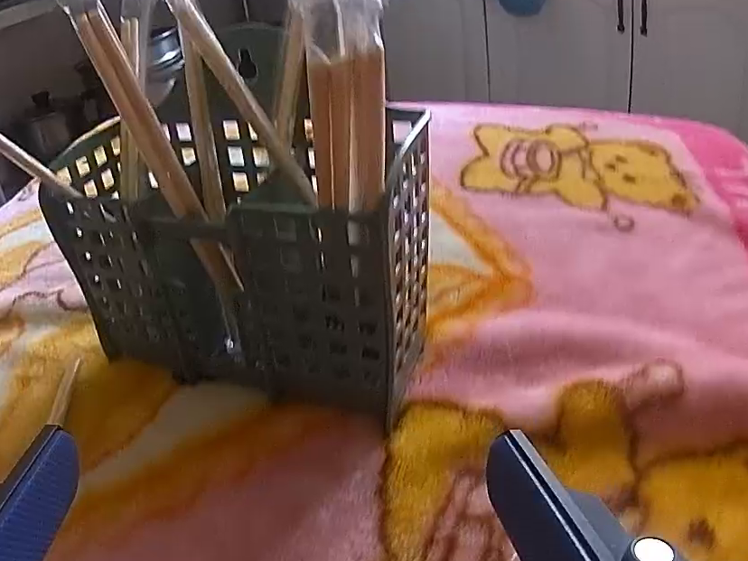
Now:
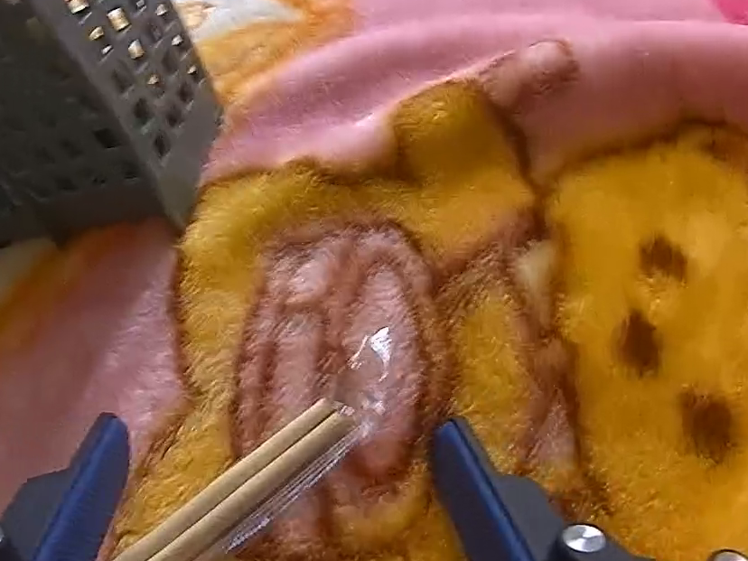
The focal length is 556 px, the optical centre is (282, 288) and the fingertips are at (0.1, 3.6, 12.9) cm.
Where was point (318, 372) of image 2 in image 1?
out of view
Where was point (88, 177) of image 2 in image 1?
[333, 369]
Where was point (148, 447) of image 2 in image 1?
out of view
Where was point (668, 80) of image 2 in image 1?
[739, 411]
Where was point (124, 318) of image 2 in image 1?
[337, 487]
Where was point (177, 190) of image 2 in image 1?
[394, 402]
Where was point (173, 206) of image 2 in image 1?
[391, 414]
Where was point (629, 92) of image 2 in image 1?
[711, 415]
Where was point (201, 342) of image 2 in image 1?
[400, 522]
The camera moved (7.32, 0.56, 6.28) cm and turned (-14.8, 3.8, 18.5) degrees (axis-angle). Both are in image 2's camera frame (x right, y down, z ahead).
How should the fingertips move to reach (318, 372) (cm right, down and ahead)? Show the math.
Same point in image 1: out of view, so can't triangulate
Depth ≈ 13.7 cm
Right of the camera = (x − centre x) × depth ÷ focal length = (318 − 282) × 13.7 ÷ 556 = 0.9 cm
Down from the camera = (y − centre y) × depth ÷ focal length = (372 − 288) × 13.7 ÷ 556 = 2.1 cm
Offset = (right, down, depth) − fingertips = (0.9, 2.1, 13.7) − (0.1, 3.6, 12.9) = (0.8, -1.5, 0.8) cm
Would closing now pinch that exact spot? maybe
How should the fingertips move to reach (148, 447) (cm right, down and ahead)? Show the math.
Same point in image 1: out of view, so can't triangulate
Depth ≈ 14.1 cm
Right of the camera ≈ -3.6 cm
Down from the camera ≈ 4.3 cm
Offset = (right, down, depth) − fingertips = (-3.6, 4.3, 14.1) − (0.1, 3.6, 12.9) = (-3.7, 0.7, 1.2) cm
Would closing now pinch that exact spot? maybe
